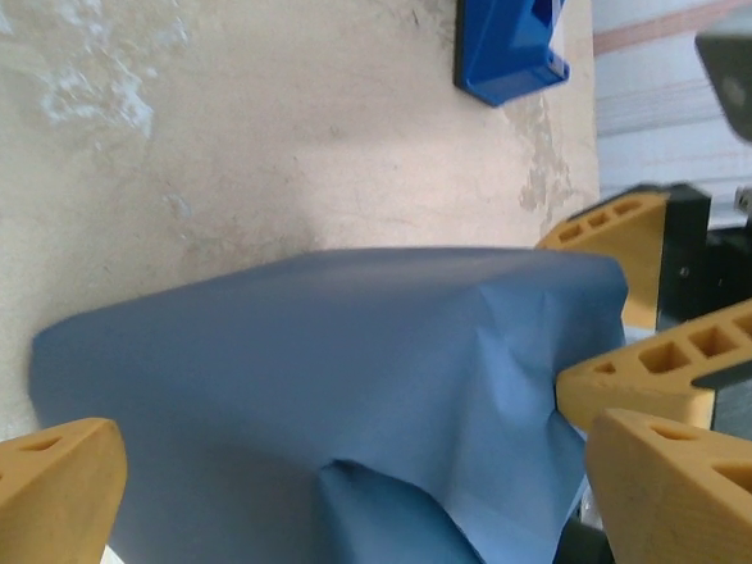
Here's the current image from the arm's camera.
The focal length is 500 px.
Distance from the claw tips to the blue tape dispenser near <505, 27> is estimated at 34.3 centimetres.
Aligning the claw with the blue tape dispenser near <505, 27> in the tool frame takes 11.0 centimetres to the right and 6.1 centimetres up.
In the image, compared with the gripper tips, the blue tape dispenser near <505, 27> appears higher.
